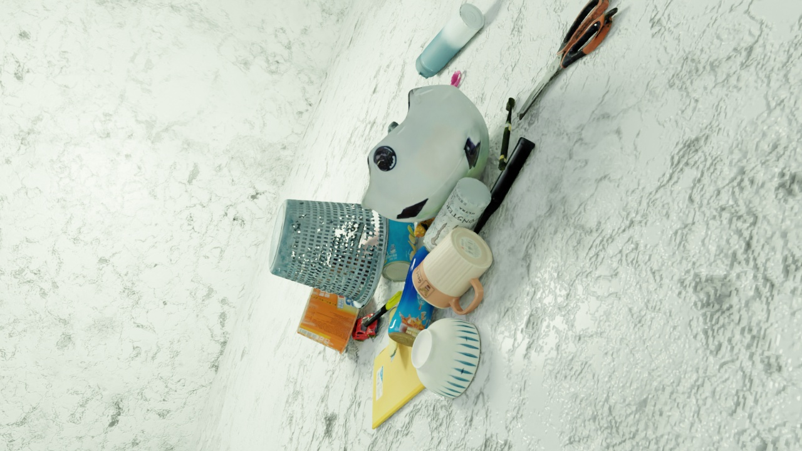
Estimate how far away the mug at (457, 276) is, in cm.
88.1
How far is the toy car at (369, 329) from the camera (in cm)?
120.4
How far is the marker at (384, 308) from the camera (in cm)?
114.1
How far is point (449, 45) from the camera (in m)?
1.282
